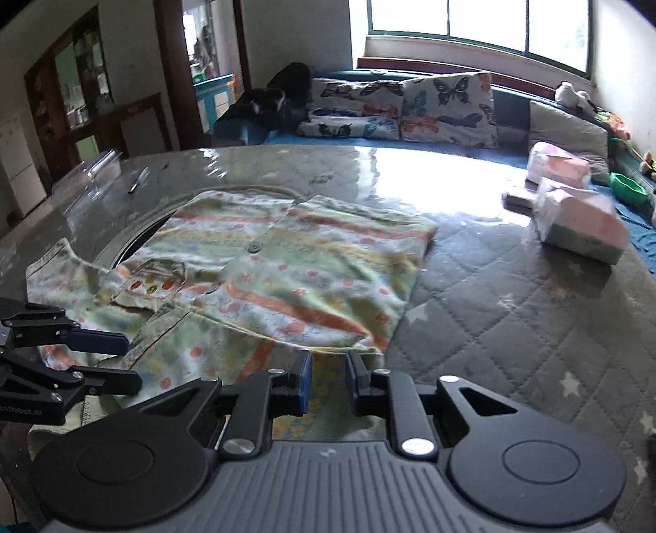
Operator: What's the z-distance of the point at column 540, row 331 from the camera? (in centimetres) No need to be exact. Number only.
Robot: 21
Operator: What's the z-distance of the point at column 217, row 357 from the camera? (in centimetres) No need to be exact. Number only.
Robot: 21
Operator: What's the z-distance of the point at column 313, row 51 from the camera? (in centimetres) No need to be exact. Number only.
Robot: 162
Operator: What's the z-distance of the point at column 279, row 403 from the camera? (in centimetres) No need to be exact. Number only.
Robot: 9
Operator: What's the z-distance of the point at column 484, row 340 from the camera? (in centimetres) No need to be exact. Number only.
Robot: 21
Operator: What's the z-distance of the point at column 354, row 25 from the camera? (in centimetres) No need to be exact. Number only.
Robot: 148
Operator: The point at column 479, row 326 is how far from the camera? (in centimetres) No need to be exact. Number only.
Robot: 22
Operator: how far between the point at column 354, row 25 and the point at column 217, row 357
(in centimetres) No need to be exact. Number only.
Robot: 221
